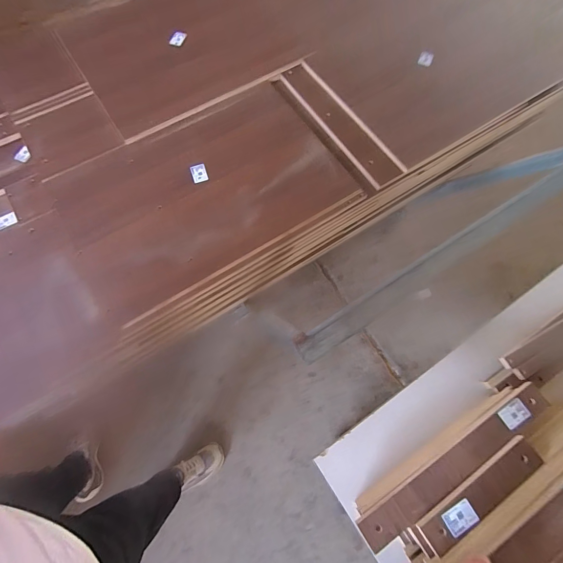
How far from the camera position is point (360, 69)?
3.561 feet

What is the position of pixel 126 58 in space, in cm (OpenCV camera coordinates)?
(-52.9, -75.9, 111.1)

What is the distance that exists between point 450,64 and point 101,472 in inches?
74.77

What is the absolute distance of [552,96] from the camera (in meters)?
1.102

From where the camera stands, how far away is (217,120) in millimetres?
1033

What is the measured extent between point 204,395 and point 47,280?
0.743 metres

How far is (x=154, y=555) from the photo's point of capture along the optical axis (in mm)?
1189

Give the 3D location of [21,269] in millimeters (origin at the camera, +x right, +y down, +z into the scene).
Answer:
(-716, -33, 899)

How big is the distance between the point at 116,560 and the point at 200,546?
2.789ft

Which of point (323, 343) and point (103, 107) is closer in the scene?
point (103, 107)

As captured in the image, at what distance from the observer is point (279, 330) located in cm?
142.6

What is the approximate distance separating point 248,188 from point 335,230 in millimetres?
298

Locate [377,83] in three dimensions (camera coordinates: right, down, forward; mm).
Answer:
(312, -642, 1058)

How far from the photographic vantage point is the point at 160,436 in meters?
1.299

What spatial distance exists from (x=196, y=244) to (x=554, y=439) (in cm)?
93.8

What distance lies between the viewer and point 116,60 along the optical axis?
1.113 m

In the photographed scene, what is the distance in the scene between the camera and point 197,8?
120.6 centimetres

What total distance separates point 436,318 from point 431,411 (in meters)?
0.720

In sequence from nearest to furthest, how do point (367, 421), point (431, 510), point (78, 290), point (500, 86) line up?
1. point (431, 510)
2. point (367, 421)
3. point (78, 290)
4. point (500, 86)

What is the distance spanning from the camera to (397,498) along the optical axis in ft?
2.104

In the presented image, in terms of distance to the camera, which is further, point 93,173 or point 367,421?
point 93,173

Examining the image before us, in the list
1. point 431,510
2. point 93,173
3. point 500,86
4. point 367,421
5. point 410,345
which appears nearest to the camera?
point 431,510
